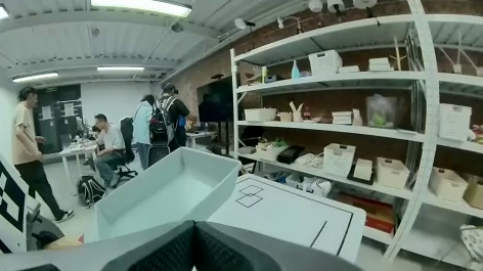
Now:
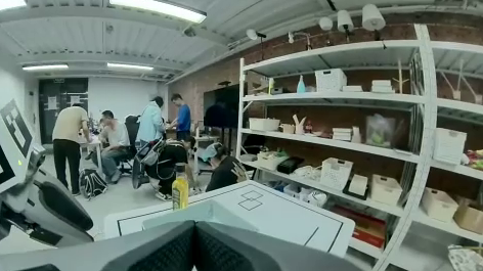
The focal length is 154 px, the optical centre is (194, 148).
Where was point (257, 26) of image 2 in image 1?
[245, 15]
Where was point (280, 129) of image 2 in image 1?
[278, 118]
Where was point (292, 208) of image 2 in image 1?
[294, 200]
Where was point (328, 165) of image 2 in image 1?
[330, 151]
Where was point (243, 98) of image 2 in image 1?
[236, 90]
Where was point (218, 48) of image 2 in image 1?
[208, 42]
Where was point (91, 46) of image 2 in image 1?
[79, 51]
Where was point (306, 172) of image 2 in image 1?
[308, 160]
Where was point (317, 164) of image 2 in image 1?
[319, 151]
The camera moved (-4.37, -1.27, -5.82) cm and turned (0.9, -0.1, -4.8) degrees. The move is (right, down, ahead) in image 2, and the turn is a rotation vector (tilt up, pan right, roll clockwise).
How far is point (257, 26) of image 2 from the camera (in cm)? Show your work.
In image 1: (245, 15)
Lens distortion: too large to triangulate
Depth ≈ 222.6 cm
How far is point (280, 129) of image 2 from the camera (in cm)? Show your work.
In image 1: (278, 118)
Lens distortion: too large to triangulate
Depth ≈ 179.0 cm
